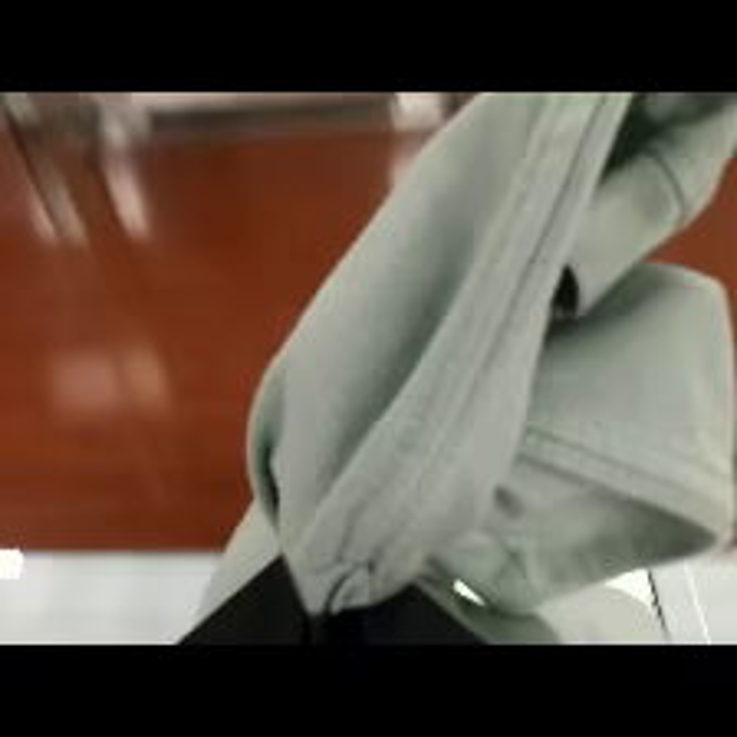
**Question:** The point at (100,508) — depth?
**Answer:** 78.6 cm

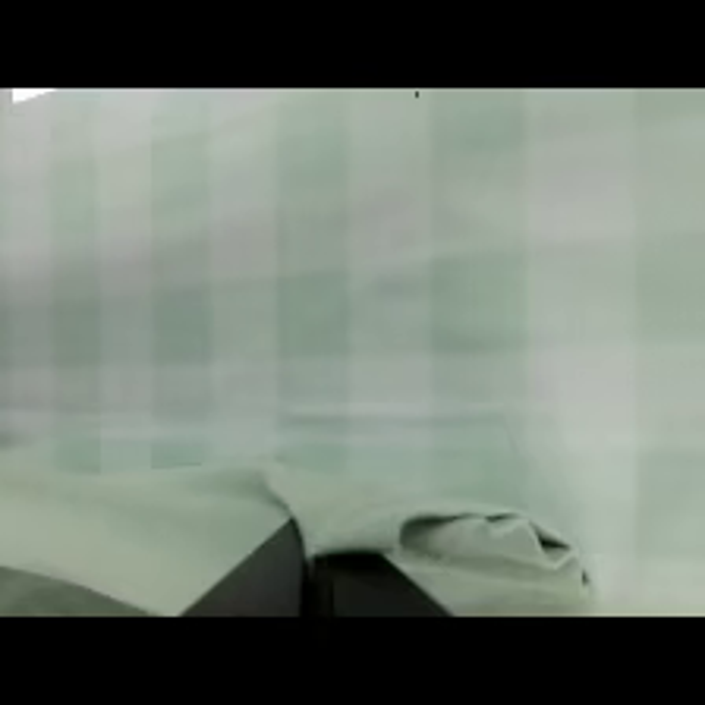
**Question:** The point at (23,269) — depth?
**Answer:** 44.4 cm

